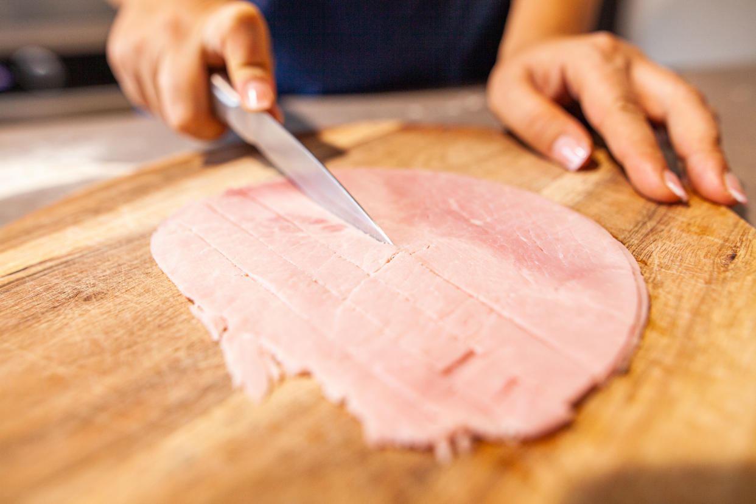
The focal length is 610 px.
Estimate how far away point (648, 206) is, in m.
0.233
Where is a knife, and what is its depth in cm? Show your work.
Position in the image: (290, 158)
Opposite edges: (210, 82), (391, 244)
Apparent size = √((391 − 210)² + (244 − 82)²) = 243 px
True size ≈ 9.6 cm
Distance from the camera = focal length × true size ÷ apparent size = 610 × 9.6 ÷ 243 = 24.1 cm
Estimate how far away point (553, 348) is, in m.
0.169
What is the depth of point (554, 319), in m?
0.176
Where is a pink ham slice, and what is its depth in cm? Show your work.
Position in the image: (412, 301)
Opposite edges: (159, 263), (639, 332)
Apparent size = √((639 − 159)² + (332 − 263)²) = 485 px
True size ≈ 14.7 cm
Distance from the camera = focal length × true size ÷ apparent size = 610 × 14.7 ÷ 485 = 18.5 cm
